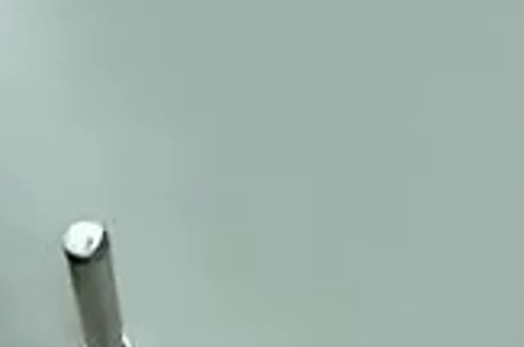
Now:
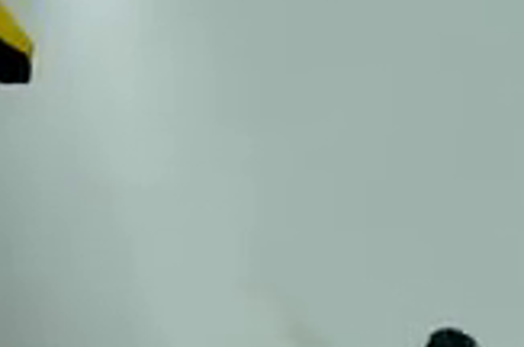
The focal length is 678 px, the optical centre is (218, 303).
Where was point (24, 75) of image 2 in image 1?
out of view
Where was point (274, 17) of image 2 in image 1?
[65, 5]
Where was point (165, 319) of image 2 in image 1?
out of view
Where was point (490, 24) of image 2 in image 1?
out of view
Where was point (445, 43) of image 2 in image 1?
[212, 12]
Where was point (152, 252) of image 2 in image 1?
out of view
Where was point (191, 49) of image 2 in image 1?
out of view
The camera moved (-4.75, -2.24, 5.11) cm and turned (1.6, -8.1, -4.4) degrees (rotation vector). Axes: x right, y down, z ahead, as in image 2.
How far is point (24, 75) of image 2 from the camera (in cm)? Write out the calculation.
Same point in image 1: out of view, so can't triangulate
Estimated depth ~ 11.9 cm
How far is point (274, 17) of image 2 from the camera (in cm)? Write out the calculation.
Same point in image 1: (65, 5)
Lens distortion: too large to triangulate
Estimated depth ~ 28.9 cm
